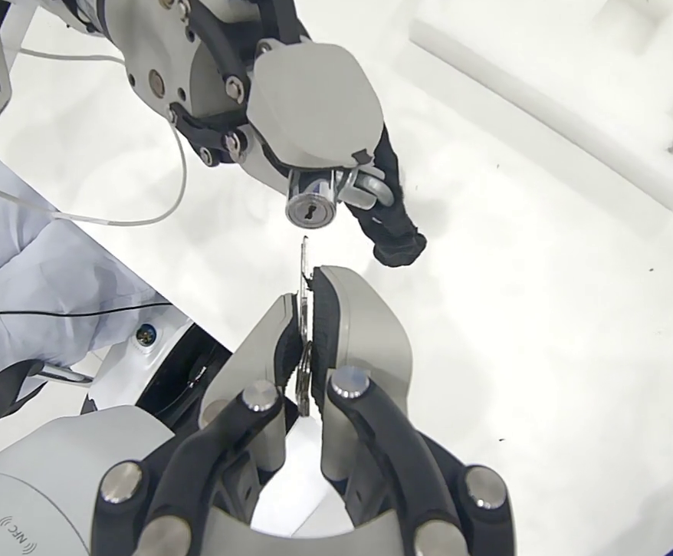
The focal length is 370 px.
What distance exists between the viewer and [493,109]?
0.361m

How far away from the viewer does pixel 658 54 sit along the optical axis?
303mm

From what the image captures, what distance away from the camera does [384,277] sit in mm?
400

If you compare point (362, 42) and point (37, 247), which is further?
point (37, 247)

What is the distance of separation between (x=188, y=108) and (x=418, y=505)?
0.174 meters

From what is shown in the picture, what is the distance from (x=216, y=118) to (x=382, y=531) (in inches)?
6.61

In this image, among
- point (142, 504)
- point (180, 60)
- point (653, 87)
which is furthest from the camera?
point (653, 87)

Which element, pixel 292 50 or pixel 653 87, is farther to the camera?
pixel 653 87

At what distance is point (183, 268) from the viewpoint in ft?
1.454

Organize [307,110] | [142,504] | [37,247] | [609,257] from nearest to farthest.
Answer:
[142,504] < [307,110] < [609,257] < [37,247]

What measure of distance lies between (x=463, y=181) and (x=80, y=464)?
0.483 m

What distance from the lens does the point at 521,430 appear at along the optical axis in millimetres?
388

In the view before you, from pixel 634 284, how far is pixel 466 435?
0.747 ft

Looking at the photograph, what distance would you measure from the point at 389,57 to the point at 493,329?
0.979ft

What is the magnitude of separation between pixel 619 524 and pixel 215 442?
510 mm

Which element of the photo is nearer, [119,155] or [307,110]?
[307,110]

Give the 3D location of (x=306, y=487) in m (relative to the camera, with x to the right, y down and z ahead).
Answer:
(-0.066, 0.431, 0.724)

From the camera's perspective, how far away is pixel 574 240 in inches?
14.16

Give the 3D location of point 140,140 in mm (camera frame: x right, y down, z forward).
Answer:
(-242, -168, 433)

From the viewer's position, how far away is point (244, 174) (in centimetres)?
41.6

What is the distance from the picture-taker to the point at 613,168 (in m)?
0.339

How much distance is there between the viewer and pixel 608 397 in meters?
0.367

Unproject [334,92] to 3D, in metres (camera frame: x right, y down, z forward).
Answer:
(-0.001, -0.066, 0.131)
